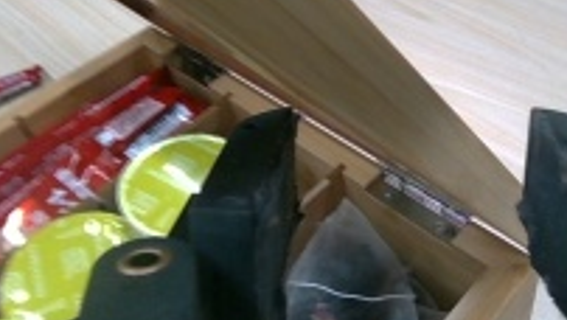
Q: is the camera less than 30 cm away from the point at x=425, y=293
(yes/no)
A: yes
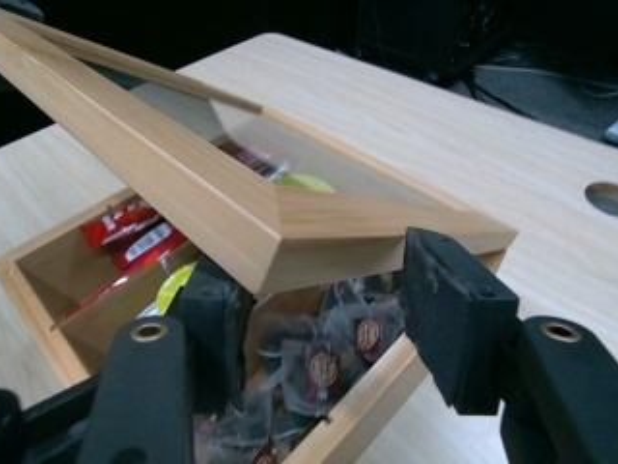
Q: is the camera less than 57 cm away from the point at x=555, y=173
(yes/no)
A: yes
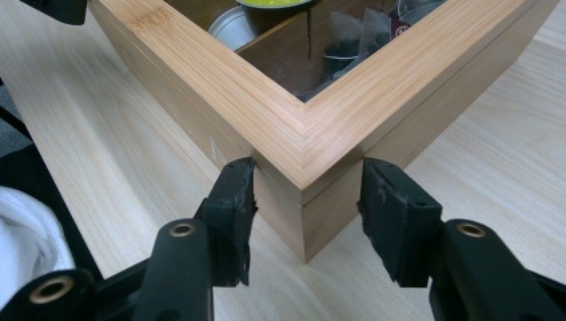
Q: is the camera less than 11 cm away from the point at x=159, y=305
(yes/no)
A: yes
